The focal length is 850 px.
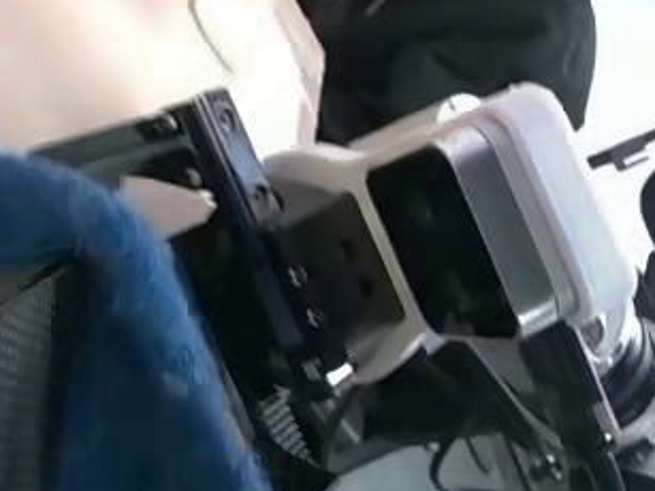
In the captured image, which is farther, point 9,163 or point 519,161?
point 519,161

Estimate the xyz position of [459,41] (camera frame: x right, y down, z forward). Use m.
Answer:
(0.140, -0.219, 0.900)

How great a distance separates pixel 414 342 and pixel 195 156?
6.3 cm

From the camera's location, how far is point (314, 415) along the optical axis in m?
0.192

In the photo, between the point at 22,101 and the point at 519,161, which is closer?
the point at 519,161

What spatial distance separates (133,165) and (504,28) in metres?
0.792

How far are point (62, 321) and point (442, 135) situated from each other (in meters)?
0.085

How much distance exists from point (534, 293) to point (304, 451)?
0.234ft

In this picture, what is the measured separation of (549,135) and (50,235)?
89mm

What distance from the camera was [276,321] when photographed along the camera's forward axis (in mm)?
185

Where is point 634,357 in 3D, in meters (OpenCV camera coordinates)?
(0.110, 0.040, 0.307)

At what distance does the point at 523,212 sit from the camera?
0.148 metres

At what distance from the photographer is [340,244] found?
0.186 metres

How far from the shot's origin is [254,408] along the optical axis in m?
0.189

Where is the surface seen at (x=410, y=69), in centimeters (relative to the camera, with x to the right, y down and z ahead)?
(8.7, -18.6, 88.6)

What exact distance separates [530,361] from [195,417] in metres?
0.089

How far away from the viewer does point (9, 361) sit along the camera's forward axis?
0.076 m

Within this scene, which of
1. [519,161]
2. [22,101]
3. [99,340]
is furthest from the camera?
[22,101]

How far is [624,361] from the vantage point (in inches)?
11.93

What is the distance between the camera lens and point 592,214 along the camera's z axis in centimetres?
14.9

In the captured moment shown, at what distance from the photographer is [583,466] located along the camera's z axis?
0.168 m

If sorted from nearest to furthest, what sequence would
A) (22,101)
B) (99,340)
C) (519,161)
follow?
1. (99,340)
2. (519,161)
3. (22,101)
